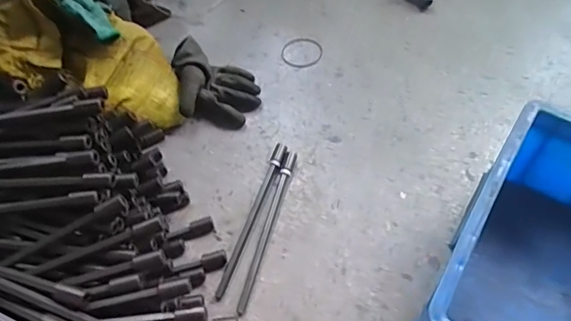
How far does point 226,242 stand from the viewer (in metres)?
0.600

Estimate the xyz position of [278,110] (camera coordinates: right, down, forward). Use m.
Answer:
(-0.012, -0.080, 0.724)

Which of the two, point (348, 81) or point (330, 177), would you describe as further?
point (348, 81)

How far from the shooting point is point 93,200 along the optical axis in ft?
1.563

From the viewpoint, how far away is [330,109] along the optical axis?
0.717m

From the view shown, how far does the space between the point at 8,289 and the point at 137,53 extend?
40.1cm

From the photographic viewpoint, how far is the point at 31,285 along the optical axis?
44.0cm

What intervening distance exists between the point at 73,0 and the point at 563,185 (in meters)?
0.704

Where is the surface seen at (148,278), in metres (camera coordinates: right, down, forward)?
(-0.154, 0.132, 0.505)

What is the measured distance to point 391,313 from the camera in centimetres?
53.2

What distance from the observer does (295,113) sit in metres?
0.719

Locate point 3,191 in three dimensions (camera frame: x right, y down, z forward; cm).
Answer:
(-30.5, 3.4, 48.6)

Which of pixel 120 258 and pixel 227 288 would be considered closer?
pixel 120 258

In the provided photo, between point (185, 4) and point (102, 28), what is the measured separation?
28.9 centimetres

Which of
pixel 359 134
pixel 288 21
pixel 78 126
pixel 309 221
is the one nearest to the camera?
pixel 78 126

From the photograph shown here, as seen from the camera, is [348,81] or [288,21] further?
[288,21]

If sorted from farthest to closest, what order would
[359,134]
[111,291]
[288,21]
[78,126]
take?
[288,21] → [359,134] → [78,126] → [111,291]

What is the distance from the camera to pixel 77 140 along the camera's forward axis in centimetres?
50.1

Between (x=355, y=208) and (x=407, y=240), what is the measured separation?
0.080 meters

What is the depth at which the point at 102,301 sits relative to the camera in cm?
44.4

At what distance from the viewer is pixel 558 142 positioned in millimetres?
521

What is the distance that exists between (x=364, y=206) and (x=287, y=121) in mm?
188

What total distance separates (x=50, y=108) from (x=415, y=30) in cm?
60.5
